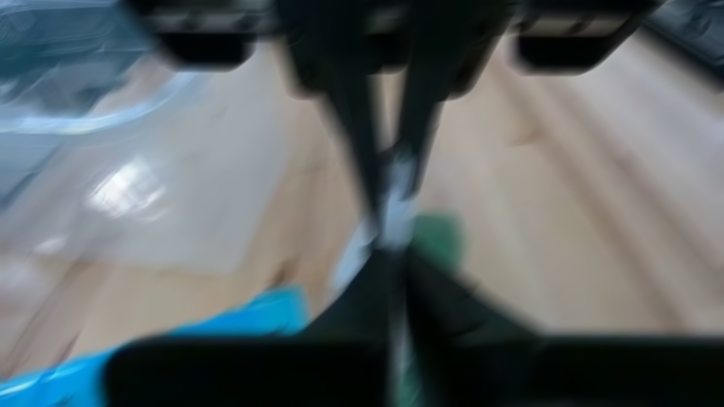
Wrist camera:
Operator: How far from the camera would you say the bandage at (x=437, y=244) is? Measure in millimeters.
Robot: 274mm.
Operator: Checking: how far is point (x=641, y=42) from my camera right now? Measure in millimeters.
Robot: 457mm.
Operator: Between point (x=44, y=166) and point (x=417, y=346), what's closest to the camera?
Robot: Point (x=417, y=346).
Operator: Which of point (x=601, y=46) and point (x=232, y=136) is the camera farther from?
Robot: Point (x=232, y=136).
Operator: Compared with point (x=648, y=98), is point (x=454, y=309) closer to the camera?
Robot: Yes.
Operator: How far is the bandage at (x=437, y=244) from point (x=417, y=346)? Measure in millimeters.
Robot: 196mm.
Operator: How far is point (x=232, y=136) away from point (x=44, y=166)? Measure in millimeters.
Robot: 185mm.
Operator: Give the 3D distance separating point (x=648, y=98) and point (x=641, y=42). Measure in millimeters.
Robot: 137mm.
